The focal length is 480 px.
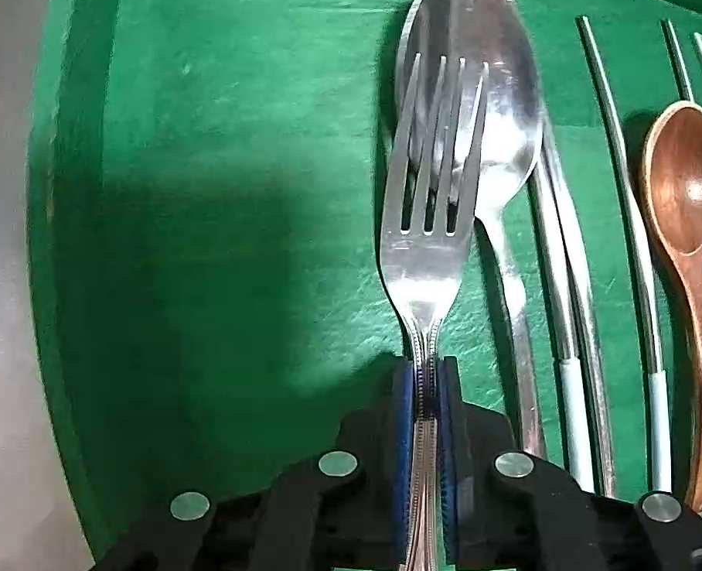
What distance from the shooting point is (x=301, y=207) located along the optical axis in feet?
0.404

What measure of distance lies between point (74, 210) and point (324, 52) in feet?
0.256

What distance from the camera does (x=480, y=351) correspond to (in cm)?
13.3

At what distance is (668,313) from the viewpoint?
0.464 ft

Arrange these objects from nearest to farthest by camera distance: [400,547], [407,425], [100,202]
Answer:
[400,547]
[407,425]
[100,202]

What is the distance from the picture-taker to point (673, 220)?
130 millimetres

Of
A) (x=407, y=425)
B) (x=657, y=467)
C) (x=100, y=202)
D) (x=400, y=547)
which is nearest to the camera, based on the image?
(x=400, y=547)

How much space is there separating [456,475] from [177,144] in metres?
0.103

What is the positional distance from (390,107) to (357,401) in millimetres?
81

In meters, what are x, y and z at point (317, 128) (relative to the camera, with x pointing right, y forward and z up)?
(-0.010, 0.123, 0.042)

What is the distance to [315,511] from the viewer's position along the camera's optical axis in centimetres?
6.8

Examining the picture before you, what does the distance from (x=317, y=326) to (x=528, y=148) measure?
0.250 ft

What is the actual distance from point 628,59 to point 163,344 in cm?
17.8

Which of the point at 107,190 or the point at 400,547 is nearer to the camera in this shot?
the point at 400,547

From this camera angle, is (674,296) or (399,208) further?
(674,296)

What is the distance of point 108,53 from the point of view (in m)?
0.110

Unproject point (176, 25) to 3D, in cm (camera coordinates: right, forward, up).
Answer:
(-5.2, 11.5, 7.1)

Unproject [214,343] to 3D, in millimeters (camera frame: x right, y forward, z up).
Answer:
(-36, 122, -16)

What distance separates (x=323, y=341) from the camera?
126 millimetres

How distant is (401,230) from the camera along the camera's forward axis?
12.3 cm

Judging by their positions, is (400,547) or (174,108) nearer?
(400,547)

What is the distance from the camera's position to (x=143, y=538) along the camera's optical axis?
6.2 cm

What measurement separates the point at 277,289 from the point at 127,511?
7.4cm
